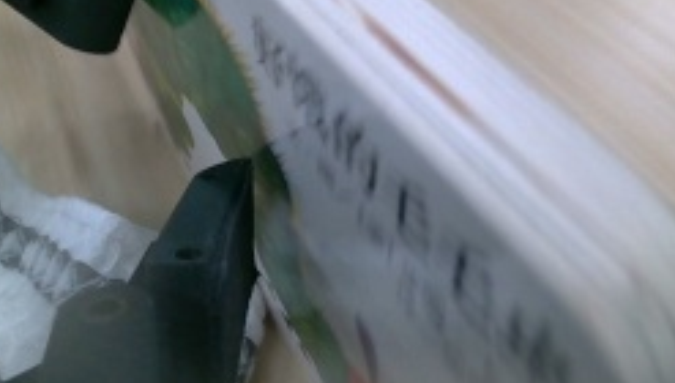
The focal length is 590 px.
(1) Camera-to-spot at pixel x=315, y=315 range? (Unit: centimeters)
Solution: Roughly 11.3 centimetres.
(2) Camera-to-spot at pixel x=219, y=105 range? (Unit: centimeters)
Solution: Roughly 11.1 centimetres.
(3) Camera-to-spot at pixel x=200, y=233 range? (Unit: centimeters)
Solution: Roughly 8.3 centimetres.
(4) Camera-to-spot at pixel x=673, y=86 range? (Unit: centimeters)
Solution: Roughly 22.7 centimetres.
(5) Camera-to-spot at pixel x=321, y=165 range? (Unit: centimeters)
Solution: Roughly 7.6 centimetres.
(6) Camera-to-spot at pixel x=318, y=310 range? (Unit: centimeters)
Solution: Roughly 10.8 centimetres.
(7) How far off is the spot at pixel x=198, y=283 from whoever took this picture? (Unit: centimeters)
Solution: Roughly 7.6 centimetres.
